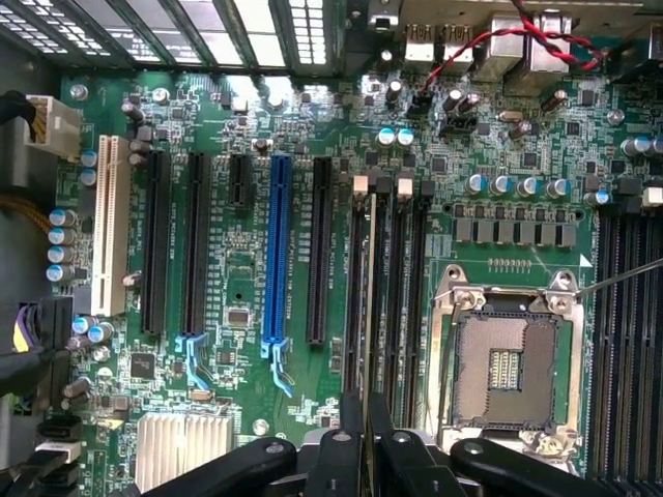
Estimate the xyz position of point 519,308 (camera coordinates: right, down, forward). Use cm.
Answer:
(9.5, 2.8, 20.4)

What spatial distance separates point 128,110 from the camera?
7.65 inches

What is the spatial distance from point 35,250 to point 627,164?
299mm

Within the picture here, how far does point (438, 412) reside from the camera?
0.617 ft

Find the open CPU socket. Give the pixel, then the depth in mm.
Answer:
[507,367], 204 mm

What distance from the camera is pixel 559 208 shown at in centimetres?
20.4

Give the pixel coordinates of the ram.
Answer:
(370, 312)

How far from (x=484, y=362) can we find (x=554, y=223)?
0.256 feet

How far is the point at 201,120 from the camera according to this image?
0.206m

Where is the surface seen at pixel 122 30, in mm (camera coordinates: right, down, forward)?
(-89, -95, 172)

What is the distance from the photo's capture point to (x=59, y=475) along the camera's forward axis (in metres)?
0.198

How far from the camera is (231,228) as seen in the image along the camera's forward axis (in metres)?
0.206

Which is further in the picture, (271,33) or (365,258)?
(365,258)

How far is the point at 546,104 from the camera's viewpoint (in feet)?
0.658

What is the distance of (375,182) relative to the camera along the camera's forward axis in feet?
0.662

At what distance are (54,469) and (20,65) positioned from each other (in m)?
0.196

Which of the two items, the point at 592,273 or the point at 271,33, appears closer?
the point at 271,33
